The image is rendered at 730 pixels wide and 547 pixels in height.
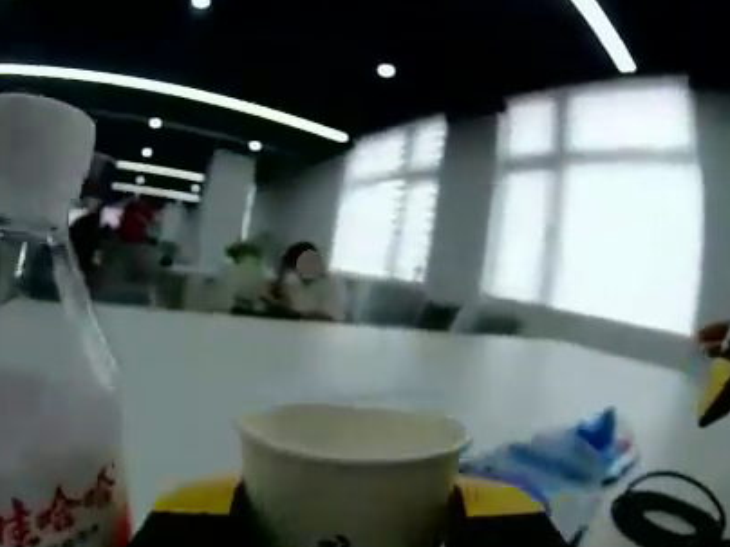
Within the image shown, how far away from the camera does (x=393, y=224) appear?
3992 mm

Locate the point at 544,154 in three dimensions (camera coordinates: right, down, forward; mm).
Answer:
(1407, -965, 2688)

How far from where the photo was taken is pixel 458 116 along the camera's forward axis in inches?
136.20

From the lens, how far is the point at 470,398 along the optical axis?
541 millimetres

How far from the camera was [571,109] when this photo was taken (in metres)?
2.502

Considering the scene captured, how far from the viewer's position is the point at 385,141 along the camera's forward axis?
14.084 feet

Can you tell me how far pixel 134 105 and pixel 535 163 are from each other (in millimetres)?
4736

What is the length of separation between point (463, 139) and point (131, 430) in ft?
11.799

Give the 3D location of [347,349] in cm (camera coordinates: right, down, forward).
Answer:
(-3.5, 15.8, 79.1)

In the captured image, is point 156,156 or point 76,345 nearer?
point 76,345

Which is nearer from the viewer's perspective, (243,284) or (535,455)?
(535,455)

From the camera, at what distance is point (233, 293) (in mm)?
3085

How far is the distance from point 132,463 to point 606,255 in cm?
270.3

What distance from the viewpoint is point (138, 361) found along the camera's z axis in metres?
0.431

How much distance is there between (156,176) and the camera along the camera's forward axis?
4.897 meters

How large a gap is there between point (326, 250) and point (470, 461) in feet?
15.573

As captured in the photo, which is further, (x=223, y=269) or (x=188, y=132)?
(x=188, y=132)
